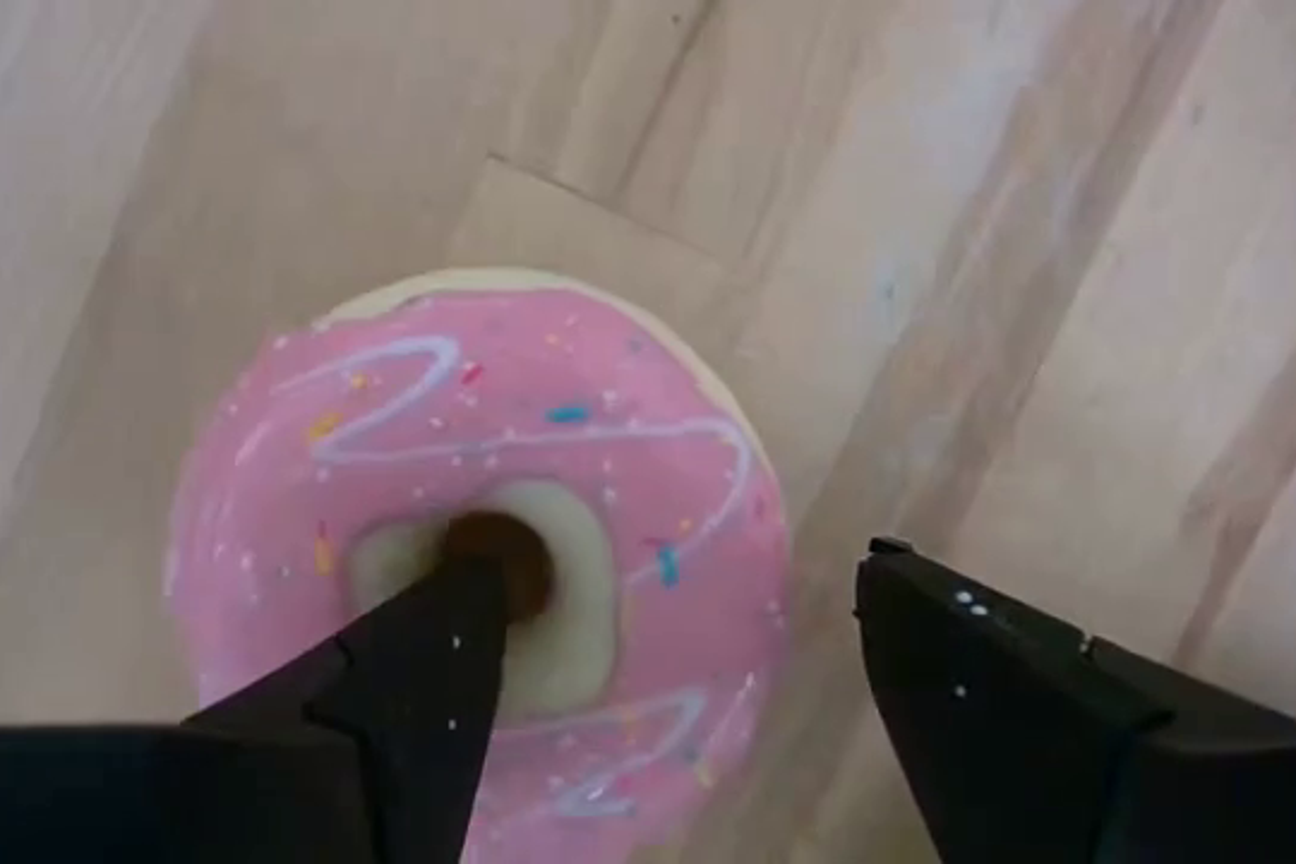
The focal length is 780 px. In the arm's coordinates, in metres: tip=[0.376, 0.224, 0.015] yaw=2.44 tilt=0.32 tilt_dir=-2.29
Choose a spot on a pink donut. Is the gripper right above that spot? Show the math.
Pink donut: at (555, 433)
Spot straight below the gripper: (680, 567)
Error right in the image ≈ -0.016 m
Error up in the image ≈ 0.019 m
Image right, in the arm's axes = (cos(yaw), sin(yaw)) = (cos(2.44), sin(2.44)) = (-0.764, 0.645)
Image up, in the arm's axes = (-sin(yaw), cos(yaw)) = (-0.645, -0.764)
Move = error right × image right + error up × image up = -0.016 × (-0.764, 0.645) + 0.019 × (-0.645, -0.764) = (0.000, -0.025) m
Goal = tip + move = (0.376, 0.224) + (0.000, -0.025) = (0.376, 0.199) m
Distance to move = √(0.000² + (-0.025)²) = 0.025 m
Lined up (within 0.02 m)? 0.025 ≥ 0.02, so no
